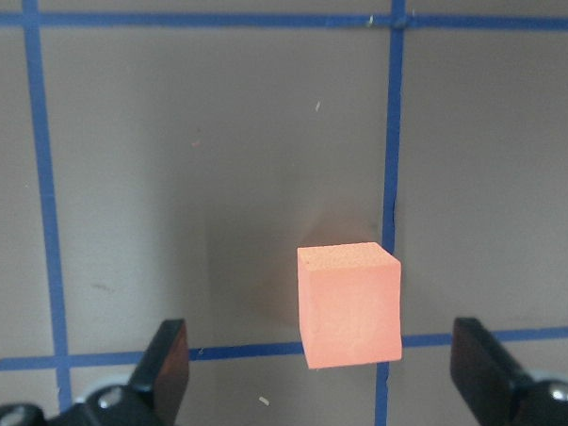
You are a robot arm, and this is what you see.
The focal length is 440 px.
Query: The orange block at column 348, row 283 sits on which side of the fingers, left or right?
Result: right
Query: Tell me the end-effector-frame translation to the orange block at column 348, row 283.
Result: right by 2.6 cm; down by 2.5 cm; forward by 12.4 cm
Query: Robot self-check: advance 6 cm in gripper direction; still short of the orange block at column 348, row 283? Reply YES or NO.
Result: YES
